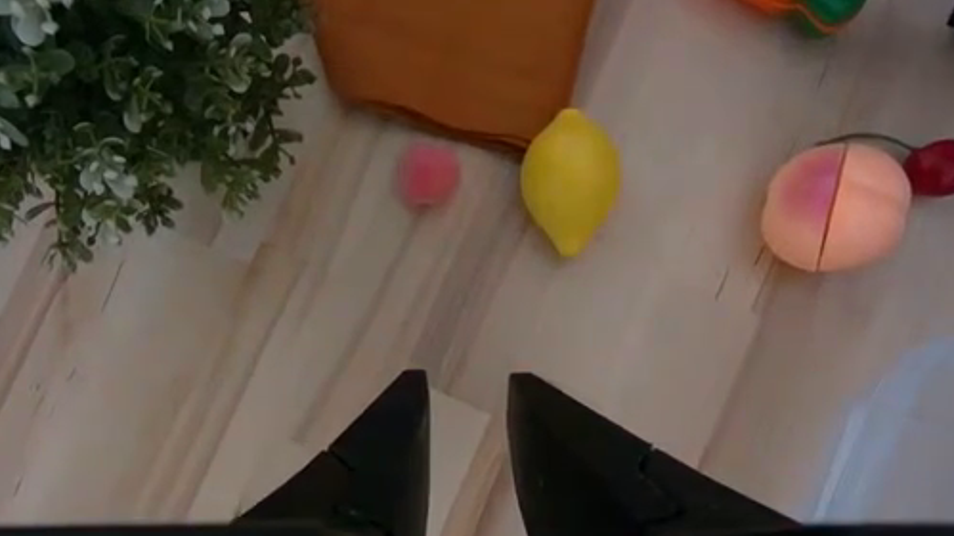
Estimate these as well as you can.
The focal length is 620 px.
<question>From the camera's view, to which side is the small yellow plastic lemon seen at <568, 171> displaced from the gripper, right or left?
(A) left
(B) right</question>
<answer>(B) right</answer>
<question>Would a gripper moving from the small pink ball seen at <429, 173> to the potted plant seen at <23, 77> need to go rightward in the frame?
(A) no
(B) yes</question>
<answer>(A) no</answer>
<question>To reach the small yellow plastic lemon seen at <568, 171> starting at the potted plant seen at <23, 77>, which would be the wrong way to move in the image, left or right?
(A) right
(B) left</question>
<answer>(B) left</answer>
<question>To get the small pink ball seen at <429, 173> sharp after focusing on the potted plant seen at <23, 77>, would the focus have to move closer in?
(A) yes
(B) no</question>
<answer>(B) no</answer>
